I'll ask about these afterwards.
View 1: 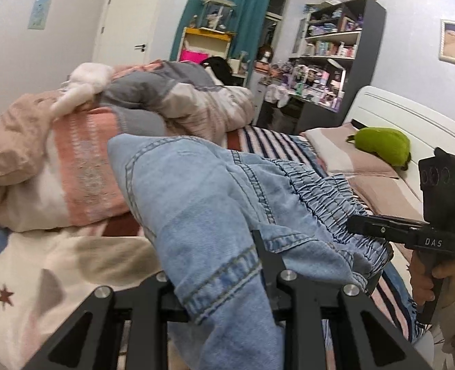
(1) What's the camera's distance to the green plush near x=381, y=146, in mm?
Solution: Approx. 914 mm
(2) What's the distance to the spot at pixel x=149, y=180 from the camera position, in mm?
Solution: Approx. 114 mm
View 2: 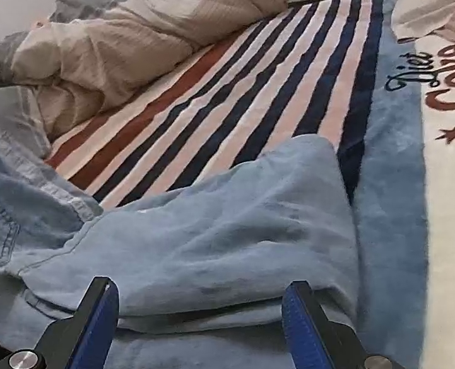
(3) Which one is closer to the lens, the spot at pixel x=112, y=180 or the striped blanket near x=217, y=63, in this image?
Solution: The spot at pixel x=112, y=180
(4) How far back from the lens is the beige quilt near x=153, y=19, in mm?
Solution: Approx. 931 mm
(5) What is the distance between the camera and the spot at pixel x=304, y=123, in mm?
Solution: Approx. 499 mm
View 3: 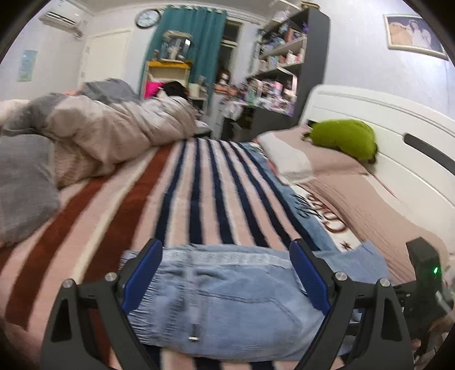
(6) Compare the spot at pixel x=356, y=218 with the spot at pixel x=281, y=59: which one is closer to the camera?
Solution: The spot at pixel x=356, y=218
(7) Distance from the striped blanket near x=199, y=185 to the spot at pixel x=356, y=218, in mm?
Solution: Approx. 511 mm
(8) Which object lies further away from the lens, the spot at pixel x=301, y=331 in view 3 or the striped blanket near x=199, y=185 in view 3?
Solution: The striped blanket near x=199, y=185 in view 3
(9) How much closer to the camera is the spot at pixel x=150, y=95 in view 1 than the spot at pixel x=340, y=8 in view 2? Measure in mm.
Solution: 448 mm
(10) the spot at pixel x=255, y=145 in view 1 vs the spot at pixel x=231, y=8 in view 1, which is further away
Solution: The spot at pixel x=231, y=8 in view 1
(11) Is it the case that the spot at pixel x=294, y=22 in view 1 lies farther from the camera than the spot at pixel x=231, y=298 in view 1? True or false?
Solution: True
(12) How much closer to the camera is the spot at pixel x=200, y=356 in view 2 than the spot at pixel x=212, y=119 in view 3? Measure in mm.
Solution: 2413 mm
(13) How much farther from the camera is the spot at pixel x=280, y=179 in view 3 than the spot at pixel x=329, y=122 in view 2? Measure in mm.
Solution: 193 mm
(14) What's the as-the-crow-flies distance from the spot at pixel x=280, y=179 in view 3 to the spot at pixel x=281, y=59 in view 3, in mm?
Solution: Approx. 1676 mm
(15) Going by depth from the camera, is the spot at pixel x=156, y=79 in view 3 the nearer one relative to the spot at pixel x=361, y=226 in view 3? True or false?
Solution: False
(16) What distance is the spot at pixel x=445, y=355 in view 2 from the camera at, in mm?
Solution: Approx. 185 mm
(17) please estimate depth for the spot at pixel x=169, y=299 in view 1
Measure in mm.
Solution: Approx. 72 mm
